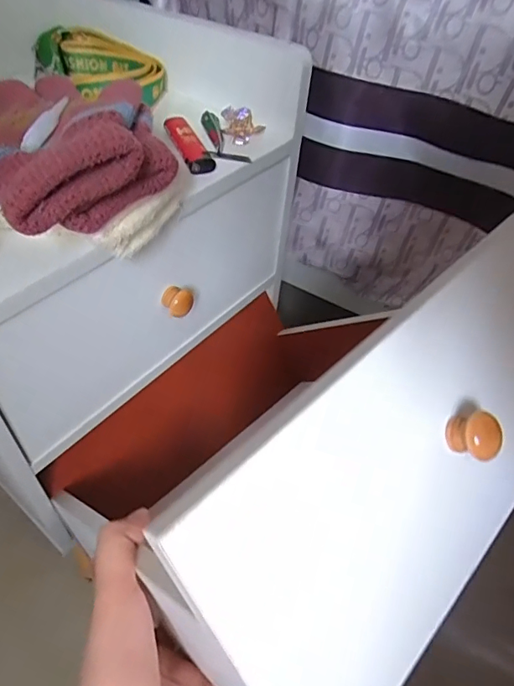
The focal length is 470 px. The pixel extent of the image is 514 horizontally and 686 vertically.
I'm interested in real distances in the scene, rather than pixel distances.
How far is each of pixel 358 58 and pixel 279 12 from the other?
0.088 metres

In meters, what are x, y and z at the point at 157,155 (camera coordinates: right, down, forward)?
(-0.054, -0.100, 0.253)

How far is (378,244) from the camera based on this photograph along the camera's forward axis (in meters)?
0.520

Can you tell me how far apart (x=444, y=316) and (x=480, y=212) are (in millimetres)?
264

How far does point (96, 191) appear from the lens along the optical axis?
22.6 centimetres

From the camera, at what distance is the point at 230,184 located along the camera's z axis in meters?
0.351

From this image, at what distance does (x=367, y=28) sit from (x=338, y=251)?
8.06 inches

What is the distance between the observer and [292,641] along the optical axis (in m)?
0.178

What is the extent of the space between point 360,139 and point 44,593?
627 mm

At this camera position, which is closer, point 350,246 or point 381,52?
point 381,52

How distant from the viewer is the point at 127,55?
0.440m

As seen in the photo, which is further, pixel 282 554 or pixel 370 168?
pixel 370 168

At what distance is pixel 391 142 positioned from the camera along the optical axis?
453mm

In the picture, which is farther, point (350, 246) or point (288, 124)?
point (350, 246)

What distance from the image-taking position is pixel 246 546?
168 millimetres

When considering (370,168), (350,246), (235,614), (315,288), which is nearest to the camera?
(235,614)

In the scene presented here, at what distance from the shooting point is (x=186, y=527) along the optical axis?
151mm

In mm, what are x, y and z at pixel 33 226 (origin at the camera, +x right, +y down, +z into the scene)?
(-107, -55, 219)

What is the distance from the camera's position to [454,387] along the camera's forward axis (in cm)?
24.7

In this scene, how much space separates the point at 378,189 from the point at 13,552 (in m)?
0.603

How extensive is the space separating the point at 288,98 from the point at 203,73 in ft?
0.297

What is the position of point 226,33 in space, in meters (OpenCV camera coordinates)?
(-0.025, -0.242, 0.378)

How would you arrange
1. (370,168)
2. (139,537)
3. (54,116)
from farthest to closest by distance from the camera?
(370,168) > (54,116) > (139,537)
